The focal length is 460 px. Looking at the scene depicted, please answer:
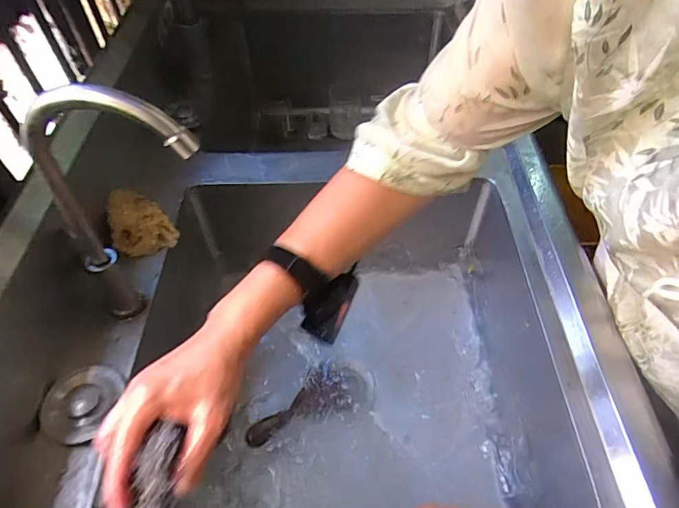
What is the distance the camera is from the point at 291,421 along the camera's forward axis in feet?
2.28

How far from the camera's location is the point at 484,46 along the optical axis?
290 mm

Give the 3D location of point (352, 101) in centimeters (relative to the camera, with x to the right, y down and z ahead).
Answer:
(3.8, -43.6, 130.4)

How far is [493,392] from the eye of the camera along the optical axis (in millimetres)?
697

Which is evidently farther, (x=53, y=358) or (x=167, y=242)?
(x=167, y=242)

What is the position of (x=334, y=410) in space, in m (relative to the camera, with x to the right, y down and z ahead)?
(-0.008, 0.239, 0.699)

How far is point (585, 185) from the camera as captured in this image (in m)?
0.34

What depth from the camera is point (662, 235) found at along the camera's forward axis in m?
0.25

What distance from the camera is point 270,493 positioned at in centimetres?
62.6

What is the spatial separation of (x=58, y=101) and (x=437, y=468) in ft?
2.06

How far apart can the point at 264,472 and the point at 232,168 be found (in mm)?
481

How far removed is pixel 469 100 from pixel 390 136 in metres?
0.09

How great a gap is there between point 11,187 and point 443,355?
2.124 feet

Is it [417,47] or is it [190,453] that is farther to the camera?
[417,47]

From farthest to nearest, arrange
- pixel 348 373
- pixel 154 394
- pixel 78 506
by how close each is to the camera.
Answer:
pixel 348 373
pixel 78 506
pixel 154 394

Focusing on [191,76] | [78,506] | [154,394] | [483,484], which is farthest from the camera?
[191,76]

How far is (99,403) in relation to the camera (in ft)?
1.67

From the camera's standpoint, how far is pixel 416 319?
81.4 cm

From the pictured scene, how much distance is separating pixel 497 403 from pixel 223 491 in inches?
16.14

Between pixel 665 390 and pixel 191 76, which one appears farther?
pixel 191 76

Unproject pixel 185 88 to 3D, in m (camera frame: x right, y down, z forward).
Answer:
(-0.381, -0.410, 1.128)

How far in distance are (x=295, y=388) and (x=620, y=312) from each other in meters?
0.47

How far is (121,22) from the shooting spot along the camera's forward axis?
0.90 m
